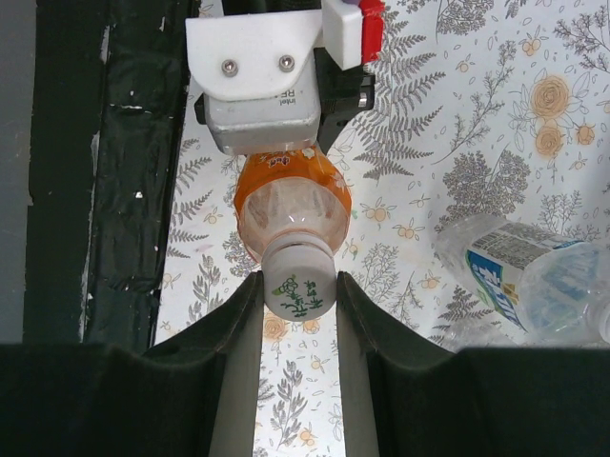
<question>What's the approach-axis offset to the bottle at 293,199 from the fingertips?
(A) 42 millimeters
(B) 29 millimeters</question>
<answer>A</answer>
<question>how far left or right do the fingers have to go to be in line with the bottle at 293,199</question>
<answer>Left by 4 millimeters.</answer>
